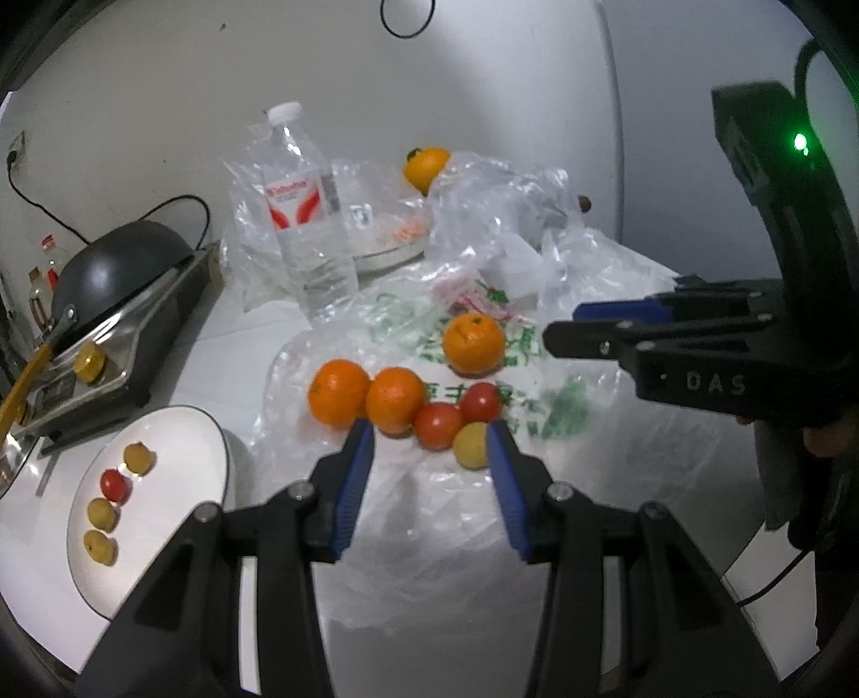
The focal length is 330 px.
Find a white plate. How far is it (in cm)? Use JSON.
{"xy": [177, 441], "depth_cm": 19.2}
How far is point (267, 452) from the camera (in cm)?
16.7
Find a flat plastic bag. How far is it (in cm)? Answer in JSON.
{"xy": [441, 500], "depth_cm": 15.9}
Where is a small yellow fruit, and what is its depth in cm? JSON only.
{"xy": [471, 446], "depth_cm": 16.5}
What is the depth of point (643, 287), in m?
0.228
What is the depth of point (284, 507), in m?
0.069
